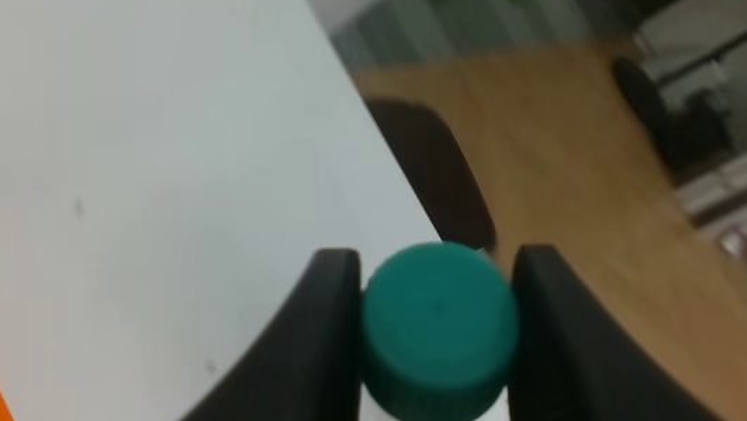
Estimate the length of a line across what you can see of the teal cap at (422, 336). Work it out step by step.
True span ≈ 1.9 cm
Opposite edges: (363, 336), (516, 336)
Apparent span = 516 - 363 = 153 px
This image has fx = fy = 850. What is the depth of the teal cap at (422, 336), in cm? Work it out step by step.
Distance from the camera = focal length × true span / apparent span = 850 × 1.9 / 153 = 10.6 cm
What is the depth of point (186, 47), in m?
0.586
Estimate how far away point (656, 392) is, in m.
0.084
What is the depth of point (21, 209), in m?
0.431
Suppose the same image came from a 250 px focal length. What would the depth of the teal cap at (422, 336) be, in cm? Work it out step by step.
Distance from the camera = focal length × true span / apparent span = 250 × 1.9 / 153 = 3.1 cm
